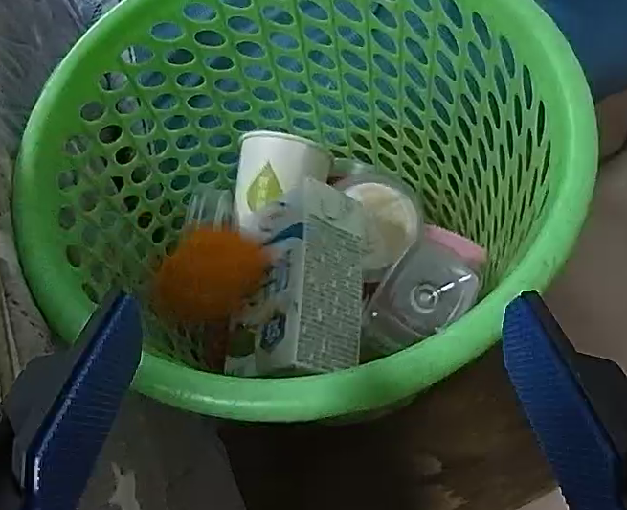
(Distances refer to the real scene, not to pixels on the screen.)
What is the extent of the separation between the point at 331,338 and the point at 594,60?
55.5 cm

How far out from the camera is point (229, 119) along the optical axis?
0.398m

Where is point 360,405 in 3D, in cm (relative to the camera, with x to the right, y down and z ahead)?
(1.5, 4.9, 18.8)

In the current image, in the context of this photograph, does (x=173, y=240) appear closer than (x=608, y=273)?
Yes

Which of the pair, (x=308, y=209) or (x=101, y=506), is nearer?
(x=101, y=506)

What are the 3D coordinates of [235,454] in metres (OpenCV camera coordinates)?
(-0.057, 0.150, 0.419)

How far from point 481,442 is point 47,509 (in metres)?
0.372

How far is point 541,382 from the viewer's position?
98 millimetres

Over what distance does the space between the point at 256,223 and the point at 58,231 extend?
13.5cm

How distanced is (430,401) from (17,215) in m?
0.303

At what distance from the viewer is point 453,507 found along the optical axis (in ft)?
1.246

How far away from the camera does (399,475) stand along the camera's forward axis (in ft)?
1.296

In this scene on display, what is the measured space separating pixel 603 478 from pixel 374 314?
225 mm

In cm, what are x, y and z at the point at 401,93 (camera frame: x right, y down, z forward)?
(5.9, -10.6, 37.8)

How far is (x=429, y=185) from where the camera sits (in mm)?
432

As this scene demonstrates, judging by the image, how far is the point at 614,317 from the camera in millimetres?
799

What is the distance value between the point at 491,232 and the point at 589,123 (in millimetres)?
134

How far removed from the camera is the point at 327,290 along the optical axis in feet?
0.969

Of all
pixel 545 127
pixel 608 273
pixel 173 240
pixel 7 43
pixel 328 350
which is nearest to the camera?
pixel 545 127

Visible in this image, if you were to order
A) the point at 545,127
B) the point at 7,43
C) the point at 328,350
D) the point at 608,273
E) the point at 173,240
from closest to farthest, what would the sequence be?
the point at 545,127
the point at 328,350
the point at 7,43
the point at 173,240
the point at 608,273

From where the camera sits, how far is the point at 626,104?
785mm

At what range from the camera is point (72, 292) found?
22.5 cm

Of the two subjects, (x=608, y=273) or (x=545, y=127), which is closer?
(x=545, y=127)
